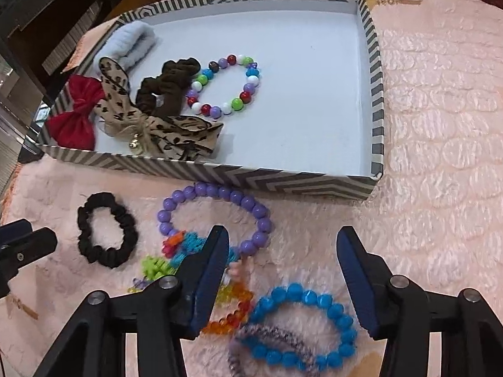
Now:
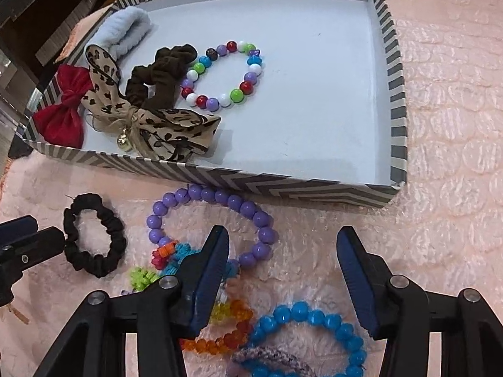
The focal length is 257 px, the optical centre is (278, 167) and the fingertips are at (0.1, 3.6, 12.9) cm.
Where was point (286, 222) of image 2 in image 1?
[281, 214]
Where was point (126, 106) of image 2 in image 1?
[137, 113]
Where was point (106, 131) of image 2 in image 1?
[117, 136]
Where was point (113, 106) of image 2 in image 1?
[125, 114]
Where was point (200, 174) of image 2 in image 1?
[206, 171]
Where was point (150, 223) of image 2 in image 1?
[161, 217]
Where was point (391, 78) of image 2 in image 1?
[374, 85]
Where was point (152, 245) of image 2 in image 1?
[162, 237]
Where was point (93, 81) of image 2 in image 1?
[105, 90]
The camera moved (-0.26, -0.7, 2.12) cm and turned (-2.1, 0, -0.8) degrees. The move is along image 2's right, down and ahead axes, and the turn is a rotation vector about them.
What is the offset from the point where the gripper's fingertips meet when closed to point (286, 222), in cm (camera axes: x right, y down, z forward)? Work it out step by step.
Match in image 1: (281, 214)
Lens distortion: small
Corrected for the turn = (281, 214) rotated by (2.1, 0, 0.8) degrees = (280, 204)
Parallax in y = 204 − 222 = -18 px
Pixels from centre = 204 − 167 = 37 px
Depth = (focal length × move down − pixels from centre × move ahead) / parallax = (257 × (-0.7) − 37 × 2.12) / (-18) = (-179.9 − 78.44) / (-18) = -258.34 / (-18) = 14.4 cm
Right of the camera = (x − centre x) × depth / focal length = (286 − 278) × 14.4 / 257 = 0.4 cm
Down from the camera = (y − centre y) × depth / focal length = (222 − 167) × 14.4 / 257 = 3.1 cm
Offset = (right, down, depth) − fingertips = (0.4, 3.1, 14.4) − (0.1, 3.6, 12.9) = (0.3, -0.5, 1.5) cm
Would closing now pinch that exact spot? maybe
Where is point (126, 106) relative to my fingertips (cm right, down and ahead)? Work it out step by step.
Match in image 1: (137, 113)
Lens distortion: too large to triangulate
Depth ≈ 16.0 cm
Right of the camera ≈ -11.1 cm
Down from the camera ≈ -4.4 cm
Offset = (right, down, depth) − fingertips = (-11.1, -4.4, 16.0) − (0.1, 3.6, 12.9) = (-11.2, -8.0, 3.1) cm
Would closing now pinch that exact spot? no
